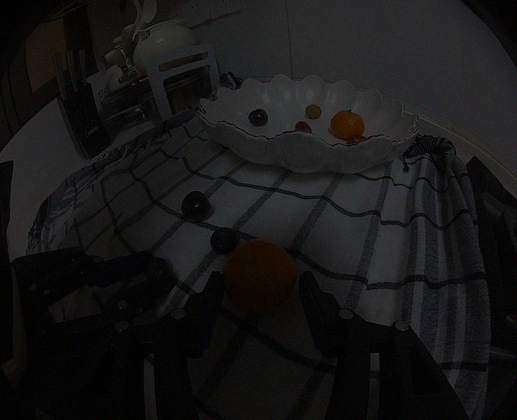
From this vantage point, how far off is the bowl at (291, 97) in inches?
about 12.0 in
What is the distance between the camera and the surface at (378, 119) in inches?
about 9.4 in
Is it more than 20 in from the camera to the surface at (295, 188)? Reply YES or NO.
NO
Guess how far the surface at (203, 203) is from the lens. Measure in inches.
about 6.5 in
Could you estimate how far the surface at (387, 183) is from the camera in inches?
about 6.9 in
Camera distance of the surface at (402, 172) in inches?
about 7.8 in
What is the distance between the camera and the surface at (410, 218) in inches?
about 5.7 in
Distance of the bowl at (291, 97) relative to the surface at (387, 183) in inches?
about 9.3 in
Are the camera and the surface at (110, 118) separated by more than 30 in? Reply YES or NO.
NO
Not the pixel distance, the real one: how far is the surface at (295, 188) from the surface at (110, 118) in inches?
about 21.9 in
